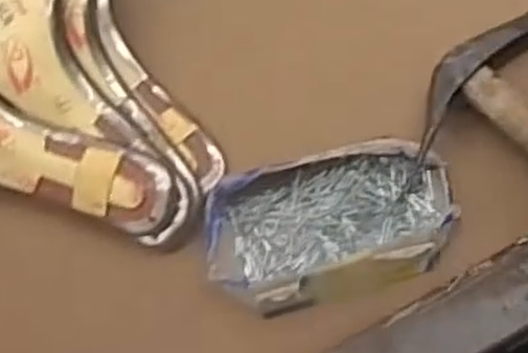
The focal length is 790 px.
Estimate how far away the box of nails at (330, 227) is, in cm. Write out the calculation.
Edge pixels: (206, 261), (453, 199)
True size ~ 14.0 cm
Size in pixels = sqrt((453 - 206)**2 + (261 - 199)**2) = 255 px
Distance = focal length * true size / size in pixels = 790 * 14.0 / 255 = 43.4 cm
